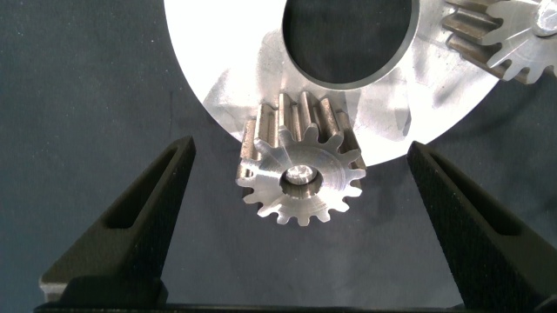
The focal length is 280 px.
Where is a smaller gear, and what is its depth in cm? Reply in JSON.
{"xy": [300, 169], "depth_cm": 11.3}
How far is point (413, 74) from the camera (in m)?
0.119
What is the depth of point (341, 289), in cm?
22.5
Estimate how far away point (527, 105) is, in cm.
13.5
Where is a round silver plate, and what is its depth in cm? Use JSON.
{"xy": [406, 103], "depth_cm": 12.7}
